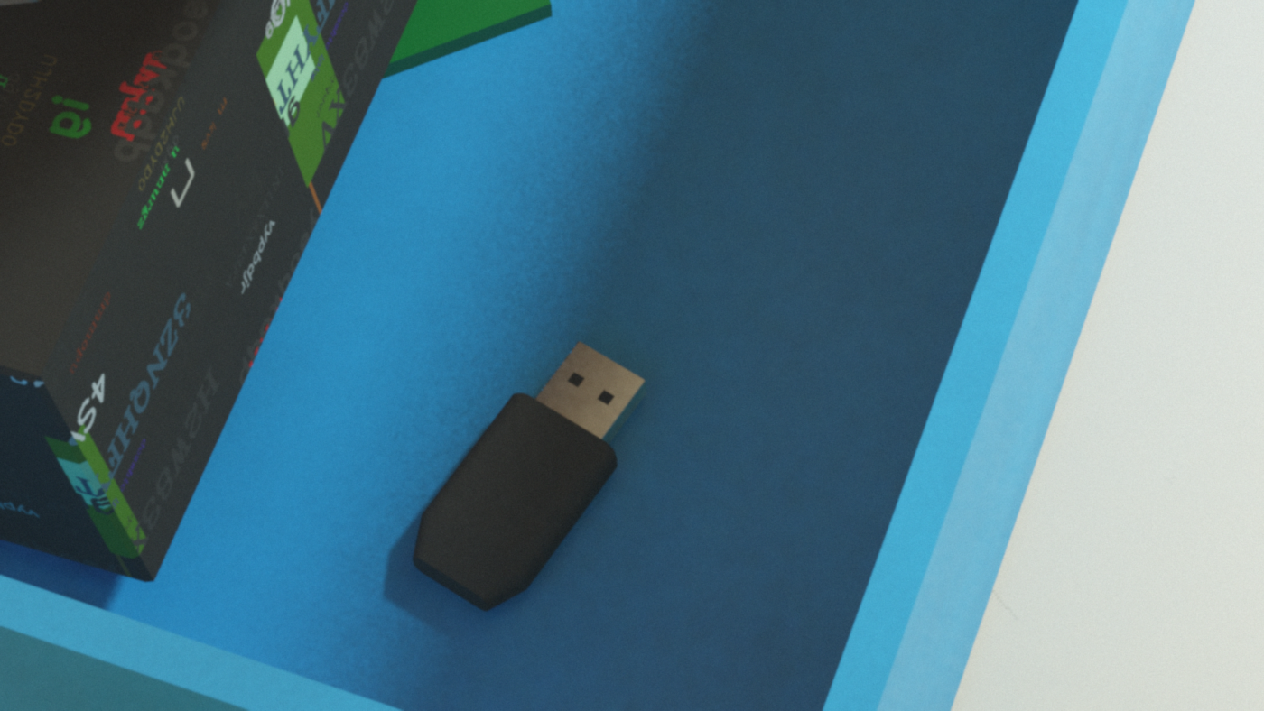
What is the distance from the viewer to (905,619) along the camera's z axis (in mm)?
394

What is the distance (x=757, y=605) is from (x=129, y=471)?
9.2 centimetres

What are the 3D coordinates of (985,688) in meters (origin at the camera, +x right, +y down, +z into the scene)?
(0.050, 0.048, 0.520)

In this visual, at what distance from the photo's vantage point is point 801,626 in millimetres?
520

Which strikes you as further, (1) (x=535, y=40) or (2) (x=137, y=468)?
(1) (x=535, y=40)

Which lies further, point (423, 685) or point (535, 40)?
point (535, 40)

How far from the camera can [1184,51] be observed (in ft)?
1.857

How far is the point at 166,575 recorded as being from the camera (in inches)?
20.70

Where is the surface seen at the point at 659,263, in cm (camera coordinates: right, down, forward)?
(0.4, -1.4, 54.7)

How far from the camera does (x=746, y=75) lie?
56.1 centimetres

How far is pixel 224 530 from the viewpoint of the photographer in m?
0.529

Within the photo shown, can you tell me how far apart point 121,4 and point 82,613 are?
0.117 metres

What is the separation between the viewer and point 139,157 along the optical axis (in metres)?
0.475

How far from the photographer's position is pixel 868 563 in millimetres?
524

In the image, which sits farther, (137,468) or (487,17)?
(487,17)

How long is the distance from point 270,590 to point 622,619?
51mm

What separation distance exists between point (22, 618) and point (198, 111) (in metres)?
0.110

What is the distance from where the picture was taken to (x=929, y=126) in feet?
1.825

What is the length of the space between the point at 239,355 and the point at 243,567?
31mm

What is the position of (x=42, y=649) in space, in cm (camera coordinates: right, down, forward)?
(-6.4, 3.2, 39.8)

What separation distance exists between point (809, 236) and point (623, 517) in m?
0.054
